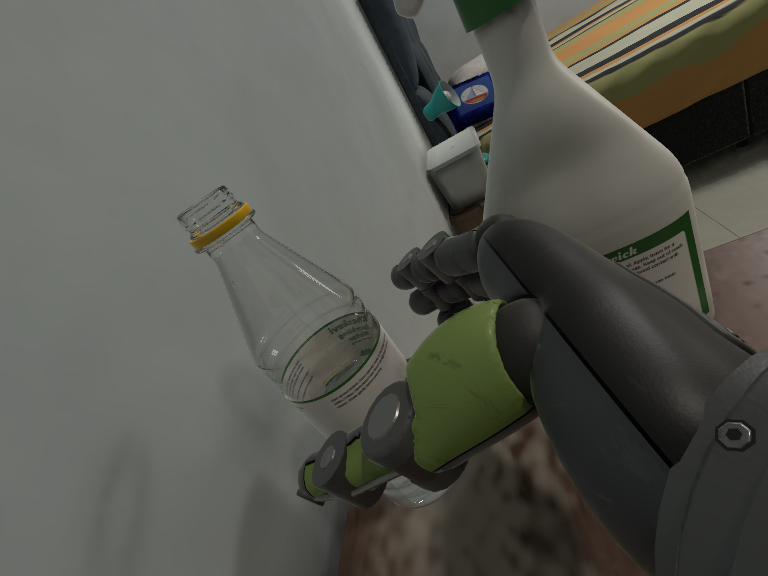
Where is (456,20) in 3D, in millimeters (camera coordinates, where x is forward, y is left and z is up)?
(3162, -581, 2142)

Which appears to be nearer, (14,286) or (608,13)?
(14,286)

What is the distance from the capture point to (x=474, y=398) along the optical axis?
0.09 meters

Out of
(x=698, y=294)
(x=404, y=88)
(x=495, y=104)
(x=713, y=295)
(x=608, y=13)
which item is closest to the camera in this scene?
(x=495, y=104)

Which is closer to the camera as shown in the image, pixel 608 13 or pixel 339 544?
pixel 339 544

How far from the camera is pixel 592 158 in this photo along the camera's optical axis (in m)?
0.18

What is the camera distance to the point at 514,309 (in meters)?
0.09

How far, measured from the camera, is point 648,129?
160.0 cm

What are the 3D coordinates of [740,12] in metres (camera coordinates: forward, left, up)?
(1.357, -1.226, 0.947)

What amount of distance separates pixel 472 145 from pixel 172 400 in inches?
46.32

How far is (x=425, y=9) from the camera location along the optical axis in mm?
3141

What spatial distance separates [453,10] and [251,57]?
3.38 metres

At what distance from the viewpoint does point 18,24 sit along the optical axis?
21.1cm

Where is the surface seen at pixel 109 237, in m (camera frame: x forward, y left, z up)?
(0.209, 0.145, 0.027)

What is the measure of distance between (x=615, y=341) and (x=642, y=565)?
0.118 ft

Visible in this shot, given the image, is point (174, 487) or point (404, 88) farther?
point (404, 88)

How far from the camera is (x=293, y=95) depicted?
1.705 feet

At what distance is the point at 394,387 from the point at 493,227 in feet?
0.20

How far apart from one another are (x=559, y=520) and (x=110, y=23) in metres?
0.41

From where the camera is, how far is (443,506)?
237 millimetres

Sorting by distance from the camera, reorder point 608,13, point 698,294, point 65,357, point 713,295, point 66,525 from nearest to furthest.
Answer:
1. point 66,525
2. point 65,357
3. point 698,294
4. point 713,295
5. point 608,13

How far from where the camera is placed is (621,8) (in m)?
2.20

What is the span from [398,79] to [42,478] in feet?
5.37
